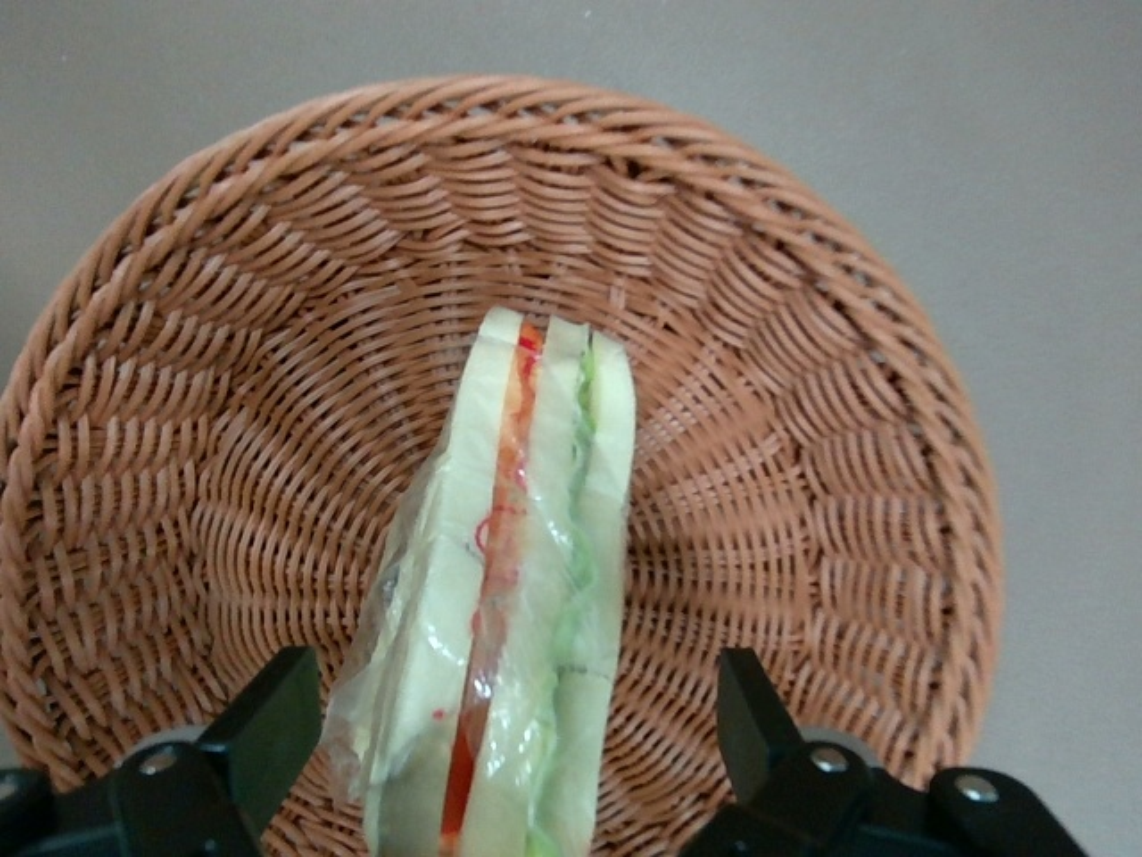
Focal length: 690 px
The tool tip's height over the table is 3.4 inches.
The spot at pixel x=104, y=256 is 2.3 inches above the table.
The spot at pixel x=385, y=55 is 0.0 inches above the table.
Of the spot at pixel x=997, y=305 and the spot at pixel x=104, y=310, the spot at pixel x=997, y=305 is lower.
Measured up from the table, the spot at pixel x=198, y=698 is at 0.7 inches.
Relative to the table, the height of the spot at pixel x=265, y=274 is 1.1 inches.
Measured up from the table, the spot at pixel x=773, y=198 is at 2.2 inches.
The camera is 9.6 inches above the table.
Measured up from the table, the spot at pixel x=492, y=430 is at 2.7 inches.
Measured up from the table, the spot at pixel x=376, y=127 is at 2.2 inches.
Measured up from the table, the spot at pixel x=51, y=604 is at 1.8 inches.
